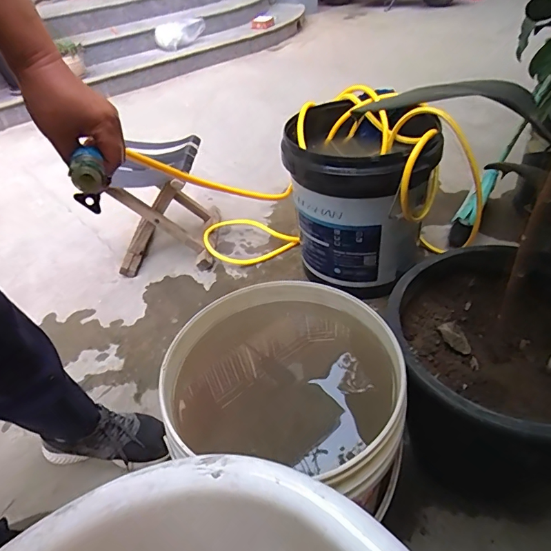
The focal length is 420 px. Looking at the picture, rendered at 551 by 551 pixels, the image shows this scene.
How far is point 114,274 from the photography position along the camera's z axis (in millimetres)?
1312

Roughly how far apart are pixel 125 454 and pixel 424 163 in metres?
0.808

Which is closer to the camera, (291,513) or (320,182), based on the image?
(291,513)

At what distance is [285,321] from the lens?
26.64 inches

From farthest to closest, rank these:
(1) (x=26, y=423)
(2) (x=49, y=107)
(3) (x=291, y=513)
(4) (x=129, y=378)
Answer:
(4) (x=129, y=378) > (1) (x=26, y=423) > (2) (x=49, y=107) > (3) (x=291, y=513)

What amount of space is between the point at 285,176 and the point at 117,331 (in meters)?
0.927

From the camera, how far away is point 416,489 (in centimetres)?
74.1

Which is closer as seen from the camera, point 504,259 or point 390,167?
point 504,259

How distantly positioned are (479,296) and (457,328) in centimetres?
6.4

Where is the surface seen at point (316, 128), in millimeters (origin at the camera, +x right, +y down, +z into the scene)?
(112, -395, 1122)

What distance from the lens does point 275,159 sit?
1.838m

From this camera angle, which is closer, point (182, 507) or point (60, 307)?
point (182, 507)

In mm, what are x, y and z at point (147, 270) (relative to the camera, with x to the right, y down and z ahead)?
(-387, -16, 1297)

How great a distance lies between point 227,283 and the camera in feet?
4.088

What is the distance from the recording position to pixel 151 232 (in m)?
1.311

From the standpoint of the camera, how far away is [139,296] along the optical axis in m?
1.235

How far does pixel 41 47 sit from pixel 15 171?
1998 mm

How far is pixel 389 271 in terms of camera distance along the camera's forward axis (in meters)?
1.059

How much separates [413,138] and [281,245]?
503 mm

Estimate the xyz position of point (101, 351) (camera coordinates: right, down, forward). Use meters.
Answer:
(-0.434, 0.189, 1.081)

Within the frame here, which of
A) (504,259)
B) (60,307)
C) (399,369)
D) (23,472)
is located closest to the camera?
(399,369)

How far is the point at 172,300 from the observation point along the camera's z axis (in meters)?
1.205

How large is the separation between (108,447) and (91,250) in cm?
81.1
